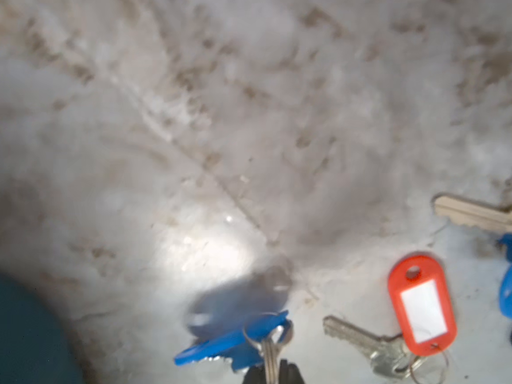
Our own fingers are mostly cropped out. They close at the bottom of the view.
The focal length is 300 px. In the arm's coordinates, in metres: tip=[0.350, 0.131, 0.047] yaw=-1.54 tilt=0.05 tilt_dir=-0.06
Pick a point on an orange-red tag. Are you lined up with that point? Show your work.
Orange-red tag: pixel (417, 277)
Spot straight below the gripper: (275, 347)
Offset right in the image ≈ 0.055 m
Offset up in the image ≈ 0.015 m
Image right, in the arm's axes = (cos(yaw), sin(yaw)) = (cos(-1.54), sin(-1.54)) = (0.031, -1.000)
Image up, in the arm's axes = (-sin(yaw), cos(yaw)) = (1.000, 0.031)
Move = offset right × image right + offset up × image up = 0.055 × (0.031, -1.000) + 0.015 × (1.000, 0.031) = (0.017, -0.055) m
New position = tip + move = (0.350, 0.131) + (0.017, -0.055) = (0.367, 0.076) m
Length of the move = √(0.017² + (-0.055)²) = 0.058 m
Lined up (within 0.02 m)? 0.058 ≥ 0.02, so no
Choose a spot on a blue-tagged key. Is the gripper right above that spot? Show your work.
Blue-tagged key: pixel (228, 346)
Spot straight below the gripper: (275, 347)
Offset right in the image ≈ -0.018 m
Offset up in the image ≈ -0.009 m
Image right, in the arm's axes = (cos(yaw), sin(yaw)) = (cos(-1.54), sin(-1.54)) = (0.031, -1.000)
Image up, in the arm's axes = (-sin(yaw), cos(yaw)) = (1.000, 0.031)
Move = offset right × image right + offset up × image up = -0.018 × (0.031, -1.000) + (-0.009) × (1.000, 0.031) = (-0.010, 0.018) m
New position = tip + move = (0.350, 0.131) + (-0.010, 0.018) = (0.340, 0.149) m
Length of the move = √((-0.010)² + 0.018²) = 0.021 m
Lined up (within 0.02 m)? 0.021 ≥ 0.02, so no
